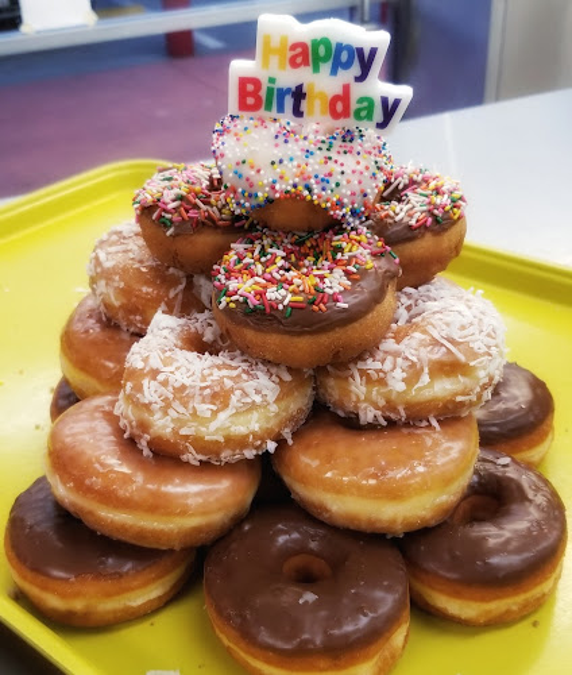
Input: What is the longest measurement of the happy birthday sign?
Output: 7.9 cm
Input: How long does the glazed donut at [140, 483] measure from end to end?
Output: 8.7 cm
Input: Wider than 10 cm? I mean the rainbow sprinkle donut at [305, 293]. True or false?
Output: False
Input: Estimate depth: the rainbow sprinkle donut at [305, 293].
Output: 52.1 cm
